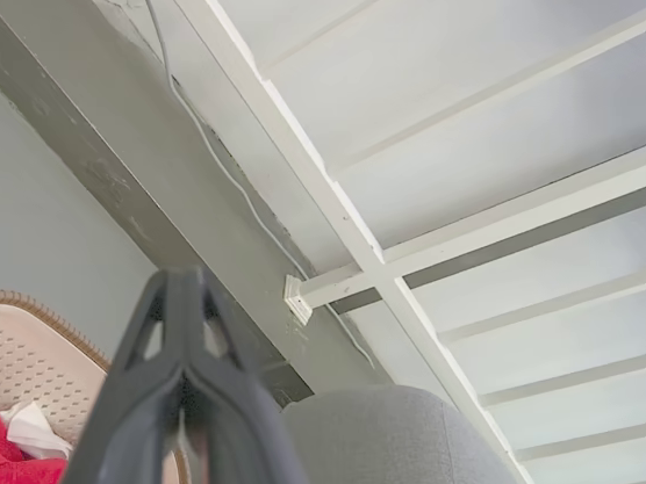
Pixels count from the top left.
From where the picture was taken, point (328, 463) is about 678 mm away.
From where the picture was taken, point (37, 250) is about 623 mm away.
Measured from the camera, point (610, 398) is 1246 mm away.
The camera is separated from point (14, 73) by 657 mm.
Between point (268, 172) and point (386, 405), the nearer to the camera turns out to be point (386, 405).
